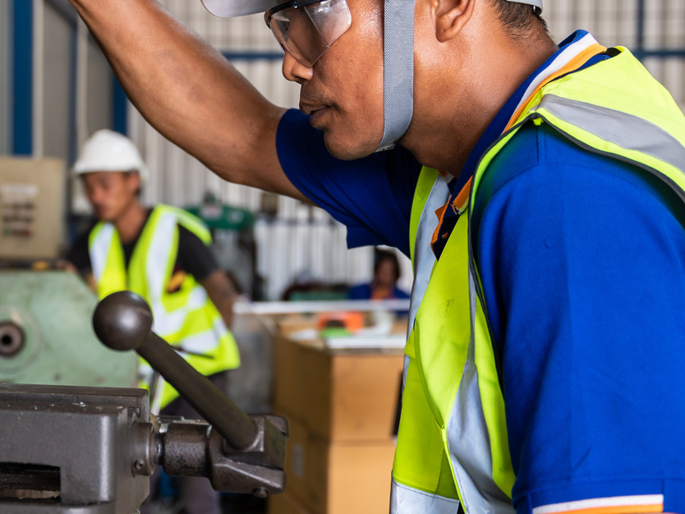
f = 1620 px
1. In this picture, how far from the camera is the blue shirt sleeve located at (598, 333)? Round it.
1.2 m
